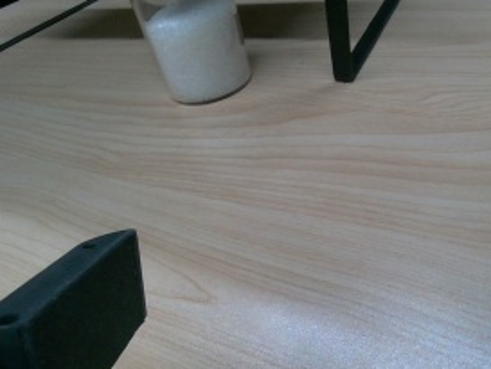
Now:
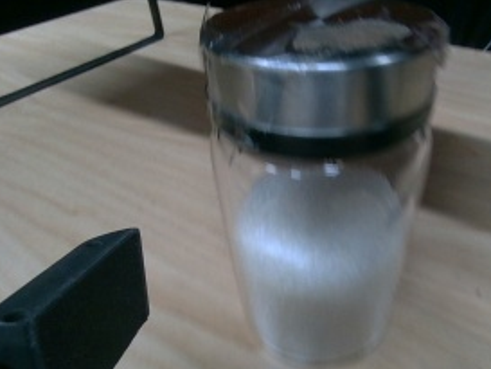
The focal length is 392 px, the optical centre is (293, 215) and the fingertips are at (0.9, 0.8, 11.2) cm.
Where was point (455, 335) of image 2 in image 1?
[285, 79]
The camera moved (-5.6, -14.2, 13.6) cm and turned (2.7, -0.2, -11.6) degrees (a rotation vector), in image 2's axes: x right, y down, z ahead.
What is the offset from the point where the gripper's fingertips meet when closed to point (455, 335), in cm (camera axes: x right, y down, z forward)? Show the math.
Match in image 1: (285, 79)
Lens distortion: small
With the camera's turn undone = (285, 79) rotated by (-2.7, 0.2, 11.6) degrees = (312, 101)
Parallax in y = 101 - 335 = -234 px
Pixels from centre = 101 - 215 = -114 px
Depth = (focal length * move down - pixels from centre * move ahead) / parallax = (392 * (-14.2) - (-114) * 13.6) / (-234) = (-5566.4 - (-1550.4)) / (-234) = -4016 / (-234) = 17.2 cm
Right of the camera = (x - centre x) * depth / focal length = (455 - 293) * 17.2 / 392 = 7.1 cm
Down from the camera = (y - centre y) * depth / focal length = (335 - 215) * 17.2 / 392 = 5.3 cm
From the fingertips = (right, down, depth) - fingertips = (7.1, 5.3, 17.2) - (0.9, 0.8, 11.2) = (6.2, 4.5, 6.0) cm
Between the fingers? no
